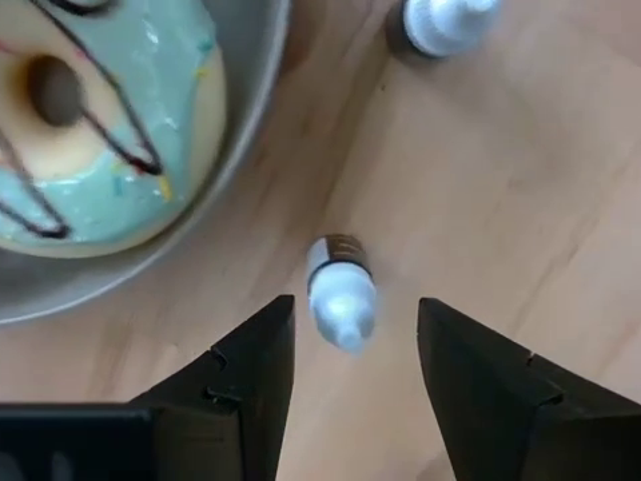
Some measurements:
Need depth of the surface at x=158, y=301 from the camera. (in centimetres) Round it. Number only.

15

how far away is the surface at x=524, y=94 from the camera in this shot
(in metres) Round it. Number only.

0.13

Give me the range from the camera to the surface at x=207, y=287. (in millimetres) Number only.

144

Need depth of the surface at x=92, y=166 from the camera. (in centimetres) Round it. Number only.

10

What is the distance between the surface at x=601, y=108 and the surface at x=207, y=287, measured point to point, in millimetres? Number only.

135

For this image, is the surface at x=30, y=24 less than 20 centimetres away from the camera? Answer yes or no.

Yes.

